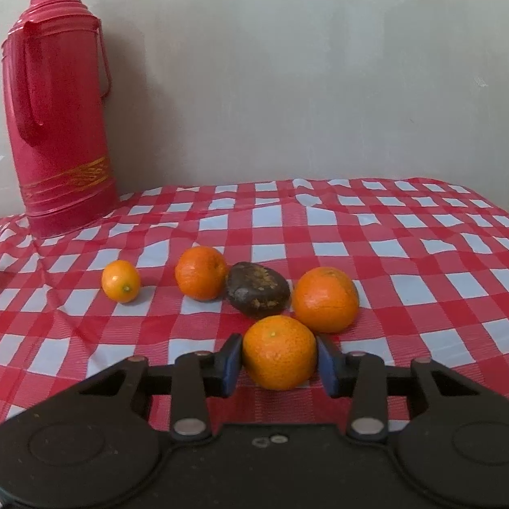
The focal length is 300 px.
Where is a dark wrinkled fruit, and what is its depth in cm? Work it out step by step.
Position in the image: (257, 289)
Endpoints: (226, 279), (286, 303)
Size in pixels = √((286 − 226)² + (303 − 279)²) = 65 px
Actual size ≈ 4.3 cm
Distance = focal length × actual size / size in pixels = 300 × 4.3 / 65 = 19.8 cm
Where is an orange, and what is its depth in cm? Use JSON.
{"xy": [279, 348], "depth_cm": 11.9}
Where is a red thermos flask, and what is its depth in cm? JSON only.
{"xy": [54, 132], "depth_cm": 25.8}
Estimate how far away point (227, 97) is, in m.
0.39
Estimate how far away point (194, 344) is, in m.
0.18
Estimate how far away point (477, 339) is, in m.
0.17
